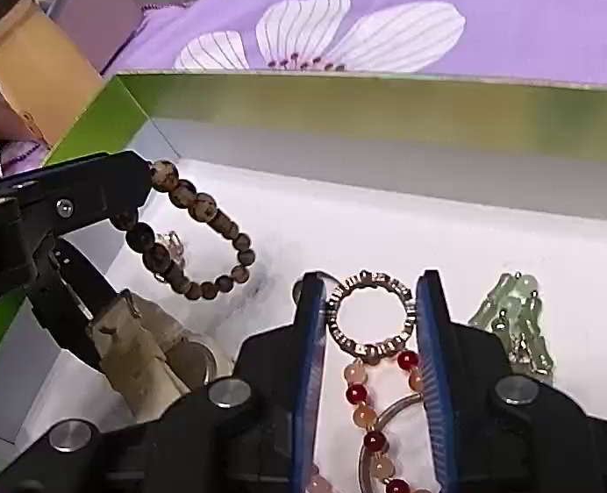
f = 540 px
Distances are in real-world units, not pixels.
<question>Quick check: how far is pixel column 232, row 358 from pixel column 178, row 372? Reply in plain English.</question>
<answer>That's roughly 1.3 in.</answer>
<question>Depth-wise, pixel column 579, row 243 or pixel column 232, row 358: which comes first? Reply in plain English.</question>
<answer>The nearer one is pixel column 579, row 243.</answer>
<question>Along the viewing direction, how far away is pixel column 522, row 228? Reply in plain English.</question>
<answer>It's roughly 8.1 in from the lens.</answer>
